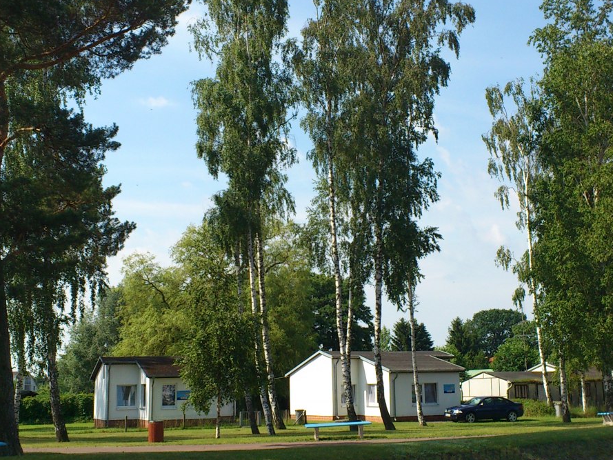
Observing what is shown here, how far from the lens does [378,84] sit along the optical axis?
33.3 metres

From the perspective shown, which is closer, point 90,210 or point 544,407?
point 90,210

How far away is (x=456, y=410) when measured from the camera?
4250cm

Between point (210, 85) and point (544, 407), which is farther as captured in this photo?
point (544, 407)

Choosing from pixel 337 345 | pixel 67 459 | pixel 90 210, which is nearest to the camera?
pixel 67 459

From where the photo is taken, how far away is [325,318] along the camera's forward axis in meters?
73.2

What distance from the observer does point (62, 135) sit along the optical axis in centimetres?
1936

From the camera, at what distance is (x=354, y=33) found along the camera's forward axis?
3392 cm

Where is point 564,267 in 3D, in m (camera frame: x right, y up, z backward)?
(10.35, -1.53, -31.34)

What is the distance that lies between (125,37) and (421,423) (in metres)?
24.8

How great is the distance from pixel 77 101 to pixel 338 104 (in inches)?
549

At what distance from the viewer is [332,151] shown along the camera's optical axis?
33.0 m

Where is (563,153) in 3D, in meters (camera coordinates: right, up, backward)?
(11.58, 3.46, -35.29)

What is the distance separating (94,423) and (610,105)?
34.4 metres

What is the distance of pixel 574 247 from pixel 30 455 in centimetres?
2266

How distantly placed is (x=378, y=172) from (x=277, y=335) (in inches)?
844

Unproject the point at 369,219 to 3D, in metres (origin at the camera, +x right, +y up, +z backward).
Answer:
(2.70, 0.44, -33.17)

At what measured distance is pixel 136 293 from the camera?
182ft

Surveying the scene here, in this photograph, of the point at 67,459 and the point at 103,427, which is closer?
the point at 67,459

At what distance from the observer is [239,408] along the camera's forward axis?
42.8 metres

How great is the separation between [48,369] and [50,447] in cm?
304

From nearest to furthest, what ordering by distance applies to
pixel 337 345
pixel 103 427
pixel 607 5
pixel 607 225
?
pixel 607 225 → pixel 607 5 → pixel 103 427 → pixel 337 345

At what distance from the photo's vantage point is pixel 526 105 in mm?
38489
